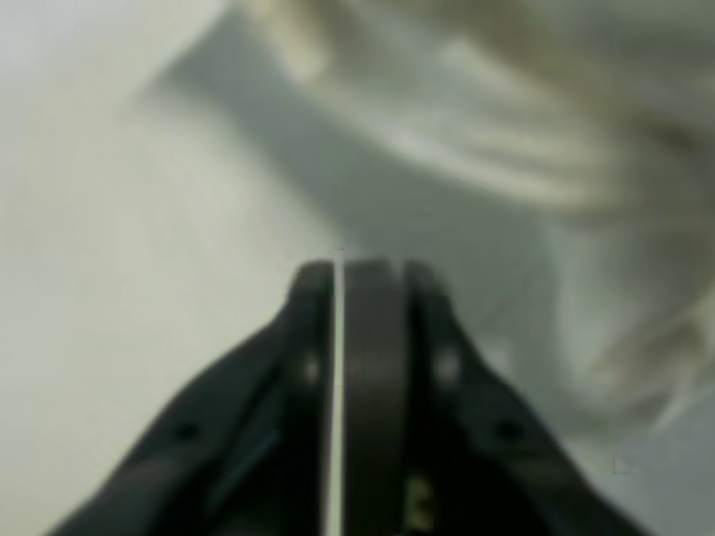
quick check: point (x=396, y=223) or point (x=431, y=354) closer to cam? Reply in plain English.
That's point (x=431, y=354).
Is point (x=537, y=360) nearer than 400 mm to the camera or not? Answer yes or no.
yes
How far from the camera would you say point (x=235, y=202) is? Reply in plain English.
The camera is 185 mm from point (x=235, y=202).
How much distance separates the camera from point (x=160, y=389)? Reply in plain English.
I'd estimate 183 mm.
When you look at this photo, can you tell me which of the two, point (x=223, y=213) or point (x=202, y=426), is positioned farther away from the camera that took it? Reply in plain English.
Point (x=223, y=213), by depth.
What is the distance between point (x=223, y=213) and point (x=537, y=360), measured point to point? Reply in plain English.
It's about 81 mm.
